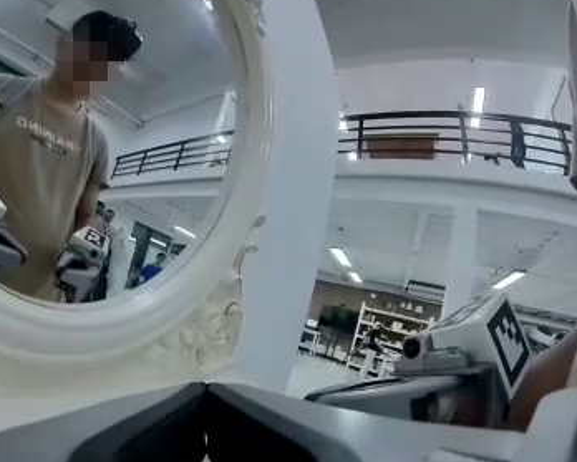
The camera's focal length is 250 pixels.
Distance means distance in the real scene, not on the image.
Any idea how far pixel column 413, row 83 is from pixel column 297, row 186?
406cm
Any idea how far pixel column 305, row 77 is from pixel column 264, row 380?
94cm
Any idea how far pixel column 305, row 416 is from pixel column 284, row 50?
74cm
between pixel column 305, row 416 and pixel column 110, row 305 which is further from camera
pixel column 110, row 305
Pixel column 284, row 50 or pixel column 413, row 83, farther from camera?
pixel column 413, row 83
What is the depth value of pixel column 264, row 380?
70cm
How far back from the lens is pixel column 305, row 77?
75cm
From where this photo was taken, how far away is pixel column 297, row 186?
74cm
